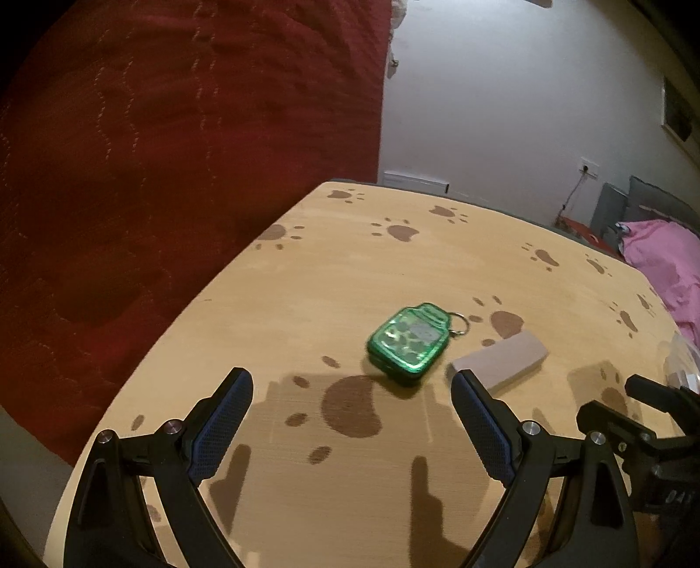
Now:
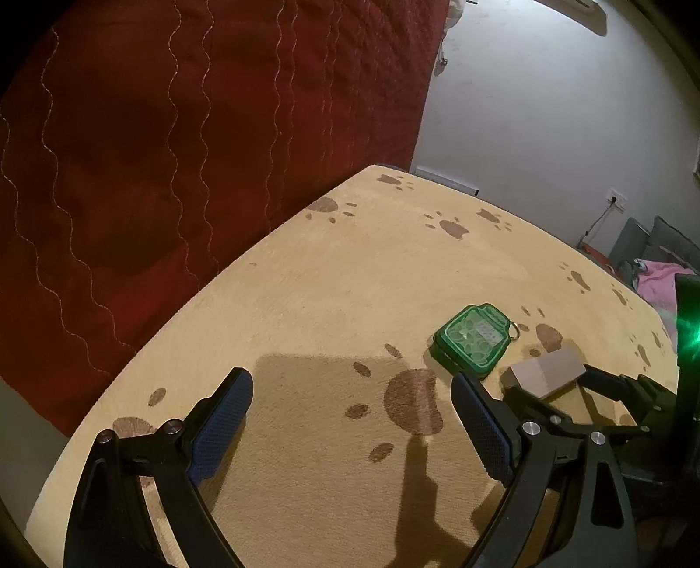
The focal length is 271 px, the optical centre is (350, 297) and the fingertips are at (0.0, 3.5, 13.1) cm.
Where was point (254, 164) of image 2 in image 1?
[197, 209]
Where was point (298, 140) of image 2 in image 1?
[236, 177]
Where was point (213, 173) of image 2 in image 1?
[160, 226]
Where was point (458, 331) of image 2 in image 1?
[390, 335]
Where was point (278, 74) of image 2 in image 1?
[203, 122]
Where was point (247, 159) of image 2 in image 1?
[189, 207]
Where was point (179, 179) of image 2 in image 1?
[130, 238]
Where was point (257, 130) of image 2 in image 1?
[193, 179]
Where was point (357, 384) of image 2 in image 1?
[296, 395]
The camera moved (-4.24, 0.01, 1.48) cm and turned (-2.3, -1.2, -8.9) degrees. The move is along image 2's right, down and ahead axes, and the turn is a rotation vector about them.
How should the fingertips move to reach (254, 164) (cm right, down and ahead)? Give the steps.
In image 1: (197, 209)
Lens distortion: too large to triangulate
Depth: about 19.5 cm
Right of the camera: about -8.0 cm
Down from the camera: about -11.1 cm
From the fingertips = (right, down, depth) - fingertips = (-8.0, -11.1, 19.5) - (0.0, 3.5, 13.1) = (-8.0, -14.6, 6.4) cm
If I closed now, would that point be between the fingertips? no
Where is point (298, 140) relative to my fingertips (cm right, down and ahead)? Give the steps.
In image 1: (236, 177)
Lens distortion: too large to triangulate
Depth: about 23.5 cm
Right of the camera: about -5.3 cm
Down from the camera: about -15.8 cm
From the fingertips = (right, down, depth) - fingertips = (-5.3, -15.8, 23.5) - (0.0, 3.5, 13.1) = (-5.3, -19.3, 10.4) cm
If I closed now, would that point be between the fingertips? no
